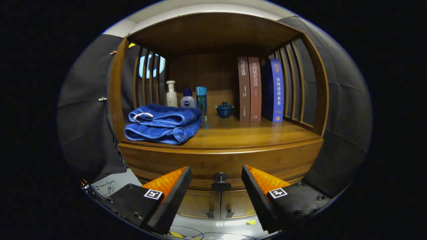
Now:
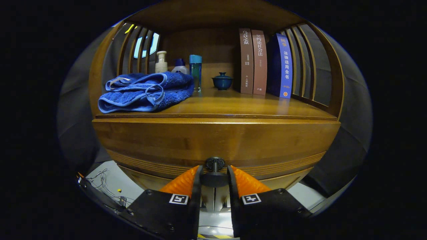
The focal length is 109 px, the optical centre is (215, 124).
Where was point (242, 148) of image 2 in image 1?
[238, 167]
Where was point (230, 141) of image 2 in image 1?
[230, 163]
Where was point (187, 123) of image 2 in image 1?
[204, 154]
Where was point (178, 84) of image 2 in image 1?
[191, 121]
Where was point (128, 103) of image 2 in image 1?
[157, 137]
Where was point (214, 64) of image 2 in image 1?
[217, 91]
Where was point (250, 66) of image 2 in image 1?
[247, 96]
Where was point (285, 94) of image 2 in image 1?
[277, 118]
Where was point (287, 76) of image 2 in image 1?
[278, 102]
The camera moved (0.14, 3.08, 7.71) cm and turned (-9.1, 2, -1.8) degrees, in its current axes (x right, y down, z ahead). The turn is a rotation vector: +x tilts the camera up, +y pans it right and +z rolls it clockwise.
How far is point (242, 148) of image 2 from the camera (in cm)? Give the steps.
Match in image 1: (238, 167)
Lens distortion: too large to triangulate
Depth ≈ 12.6 cm
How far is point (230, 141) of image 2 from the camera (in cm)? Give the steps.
Match in image 1: (230, 163)
Lens distortion: too large to triangulate
Depth ≈ 12.1 cm
